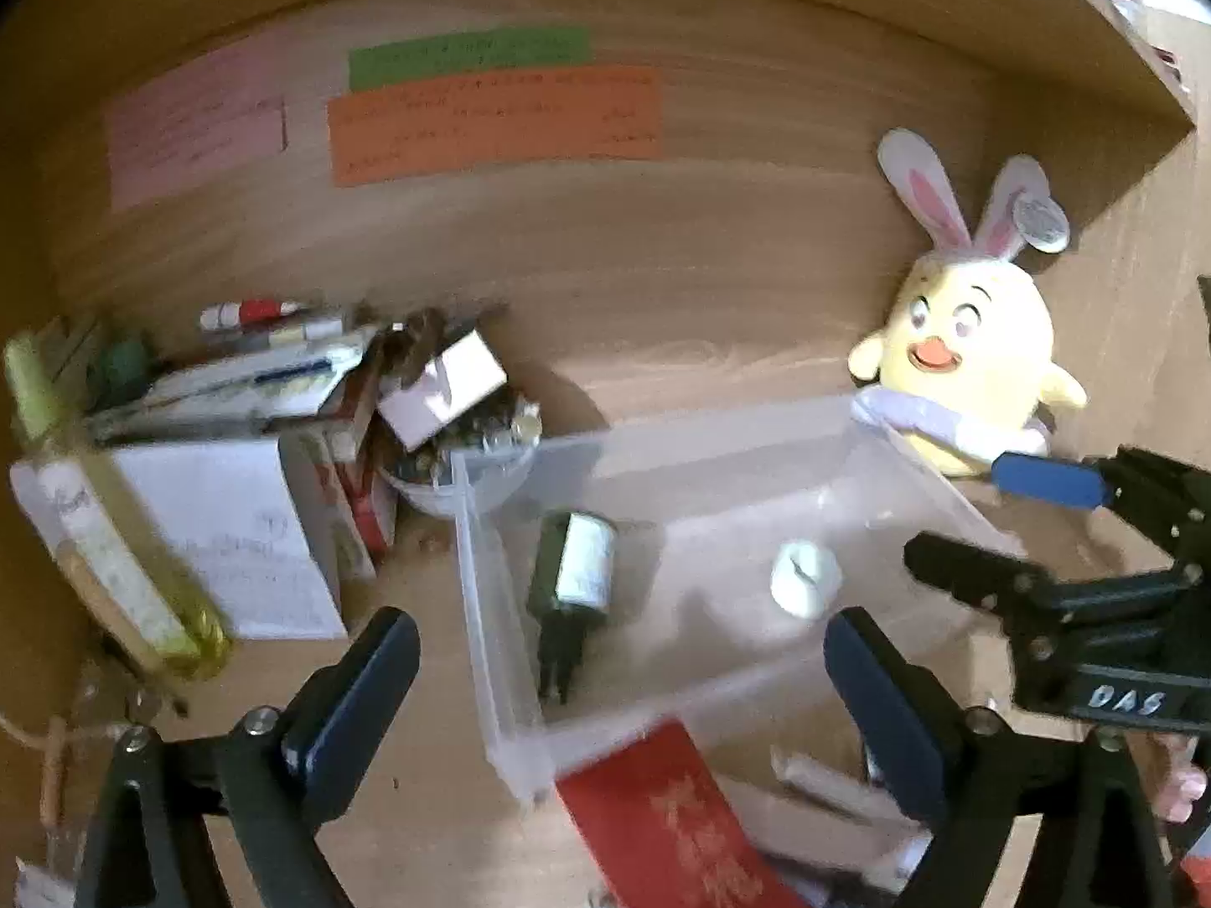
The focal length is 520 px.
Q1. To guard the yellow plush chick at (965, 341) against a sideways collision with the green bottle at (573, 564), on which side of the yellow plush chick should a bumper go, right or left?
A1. Left.

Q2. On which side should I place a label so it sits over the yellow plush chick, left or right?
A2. Right.

